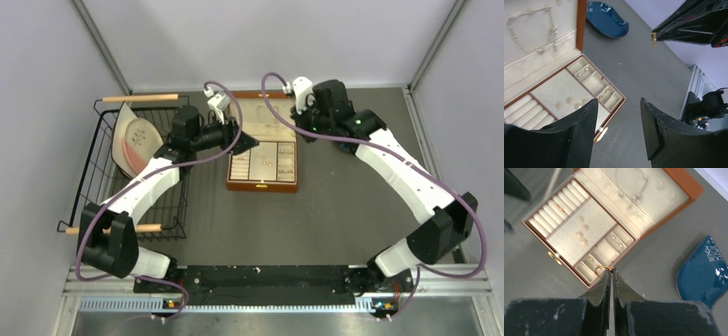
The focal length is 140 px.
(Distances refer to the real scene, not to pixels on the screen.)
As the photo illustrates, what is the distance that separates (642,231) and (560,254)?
0.665ft

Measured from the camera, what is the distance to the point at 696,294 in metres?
0.392

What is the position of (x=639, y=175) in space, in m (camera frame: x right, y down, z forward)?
(0.039, -0.131, 0.229)

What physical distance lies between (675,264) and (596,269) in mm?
231

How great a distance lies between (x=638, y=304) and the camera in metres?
0.033

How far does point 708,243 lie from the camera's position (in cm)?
38.5

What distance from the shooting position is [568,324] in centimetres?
3.0

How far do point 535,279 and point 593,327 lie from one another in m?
0.398

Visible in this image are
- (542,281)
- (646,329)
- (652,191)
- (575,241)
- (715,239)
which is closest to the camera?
(646,329)

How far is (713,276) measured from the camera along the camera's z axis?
0.392 metres

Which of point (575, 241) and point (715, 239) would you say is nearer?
point (575, 241)

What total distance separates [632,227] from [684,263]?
0.591 feet

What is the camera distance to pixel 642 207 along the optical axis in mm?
277

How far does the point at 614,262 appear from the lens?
326 millimetres

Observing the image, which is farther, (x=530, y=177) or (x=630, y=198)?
(x=530, y=177)

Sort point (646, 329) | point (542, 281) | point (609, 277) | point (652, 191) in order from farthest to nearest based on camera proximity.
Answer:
point (542, 281)
point (652, 191)
point (609, 277)
point (646, 329)

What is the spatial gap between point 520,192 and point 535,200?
0.256m

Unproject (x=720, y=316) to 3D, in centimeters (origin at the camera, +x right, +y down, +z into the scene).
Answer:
(31.6, 19.1, 41.0)

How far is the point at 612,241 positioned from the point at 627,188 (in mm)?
122

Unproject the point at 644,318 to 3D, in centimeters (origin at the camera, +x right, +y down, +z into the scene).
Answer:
(0.6, 1.5, 3.1)

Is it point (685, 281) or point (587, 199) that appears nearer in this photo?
point (587, 199)

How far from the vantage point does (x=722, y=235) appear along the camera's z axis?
418 mm

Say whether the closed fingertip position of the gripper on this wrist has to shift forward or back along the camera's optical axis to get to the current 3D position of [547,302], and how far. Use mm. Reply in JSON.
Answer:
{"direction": "back", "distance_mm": 116}

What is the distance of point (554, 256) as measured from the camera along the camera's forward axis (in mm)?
317

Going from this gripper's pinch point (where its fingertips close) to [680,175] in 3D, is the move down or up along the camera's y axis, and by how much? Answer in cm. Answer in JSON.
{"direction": "up", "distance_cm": 12.2}

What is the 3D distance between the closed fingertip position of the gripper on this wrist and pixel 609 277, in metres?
0.035

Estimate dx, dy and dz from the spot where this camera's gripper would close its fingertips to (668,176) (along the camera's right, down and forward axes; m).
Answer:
(0.079, -0.131, 0.045)
